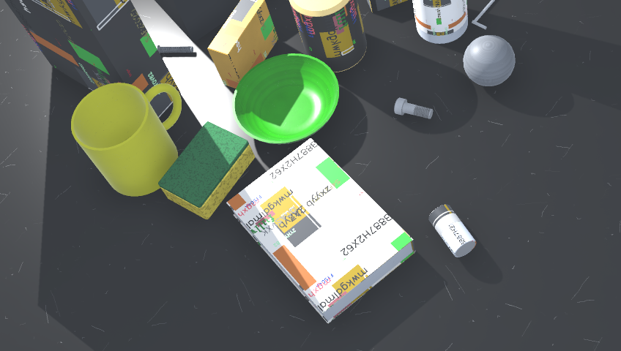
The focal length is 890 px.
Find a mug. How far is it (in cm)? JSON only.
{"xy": [116, 124], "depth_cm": 104.2}
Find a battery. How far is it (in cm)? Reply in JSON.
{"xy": [452, 230], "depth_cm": 89.9}
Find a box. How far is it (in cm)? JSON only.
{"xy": [243, 41], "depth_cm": 103.5}
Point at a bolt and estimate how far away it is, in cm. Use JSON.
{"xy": [174, 49], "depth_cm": 112.0}
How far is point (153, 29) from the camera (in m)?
1.16
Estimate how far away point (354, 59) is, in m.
1.05
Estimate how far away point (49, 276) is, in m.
1.00
